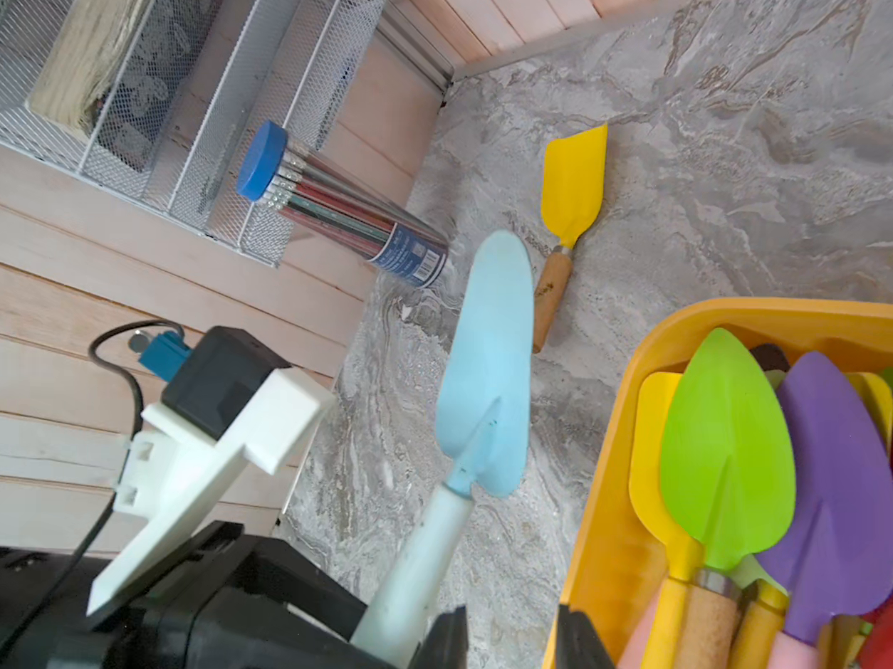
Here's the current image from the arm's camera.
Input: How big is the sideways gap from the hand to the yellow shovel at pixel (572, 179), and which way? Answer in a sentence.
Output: The left/right displacement of the yellow shovel at pixel (572, 179) relative to the tool tip is 46 millimetres right.
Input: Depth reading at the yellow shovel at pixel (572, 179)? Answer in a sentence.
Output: The image puts the yellow shovel at pixel (572, 179) at a depth of 415 millimetres.
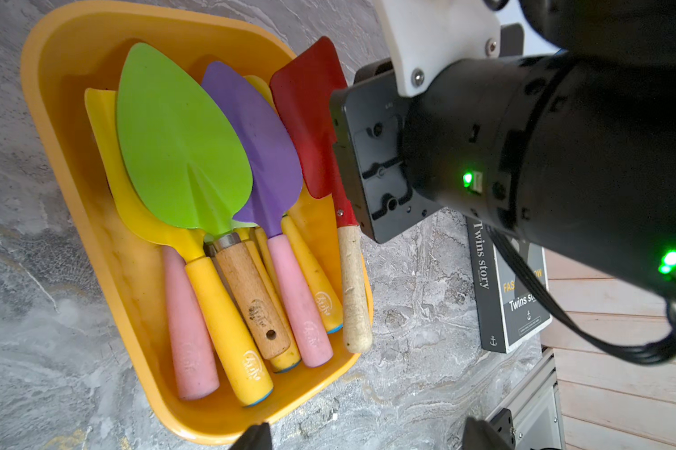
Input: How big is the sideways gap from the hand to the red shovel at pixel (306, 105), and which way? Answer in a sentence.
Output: The left/right displacement of the red shovel at pixel (306, 105) relative to the tool tip is 39 millimetres left.
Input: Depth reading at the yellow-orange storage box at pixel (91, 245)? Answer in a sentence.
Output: The image puts the yellow-orange storage box at pixel (91, 245) at a depth of 148 millimetres.
